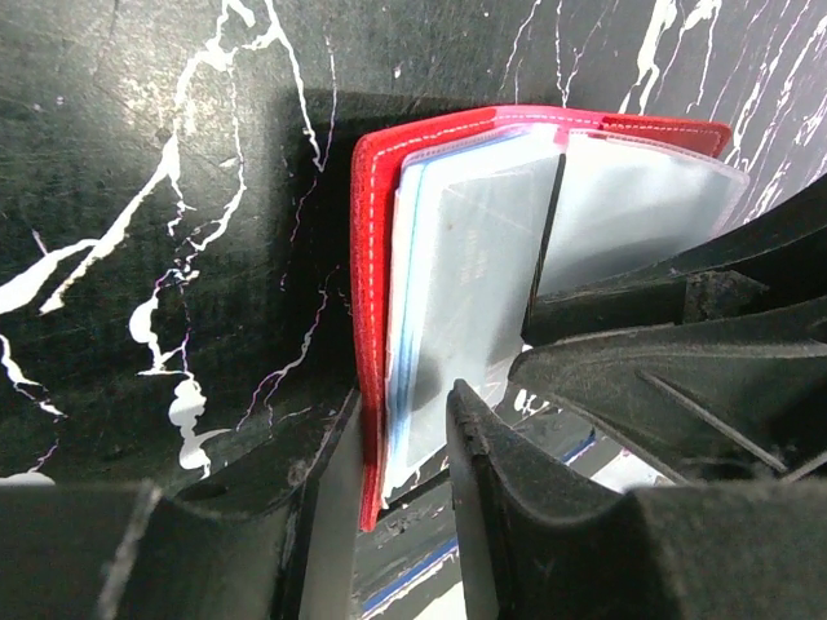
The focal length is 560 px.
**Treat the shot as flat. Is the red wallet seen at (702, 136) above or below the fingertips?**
above

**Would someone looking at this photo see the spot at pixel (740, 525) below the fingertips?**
yes

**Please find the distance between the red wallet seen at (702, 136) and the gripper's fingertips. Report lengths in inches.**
5.3 inches

